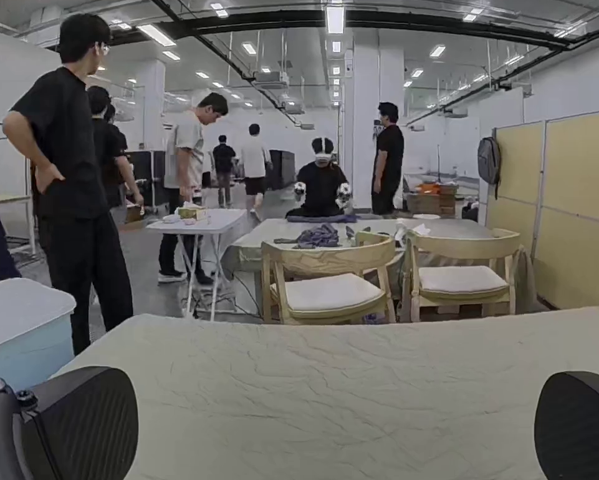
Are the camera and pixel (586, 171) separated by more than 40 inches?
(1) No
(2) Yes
2

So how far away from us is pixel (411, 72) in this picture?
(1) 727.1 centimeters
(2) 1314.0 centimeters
1

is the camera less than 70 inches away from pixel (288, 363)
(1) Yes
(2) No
1

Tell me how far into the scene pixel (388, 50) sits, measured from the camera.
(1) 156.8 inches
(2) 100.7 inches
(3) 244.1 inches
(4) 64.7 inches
3

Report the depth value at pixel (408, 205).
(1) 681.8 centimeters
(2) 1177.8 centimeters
1

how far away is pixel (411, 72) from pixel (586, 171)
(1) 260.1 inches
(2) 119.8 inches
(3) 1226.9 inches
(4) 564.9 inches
1

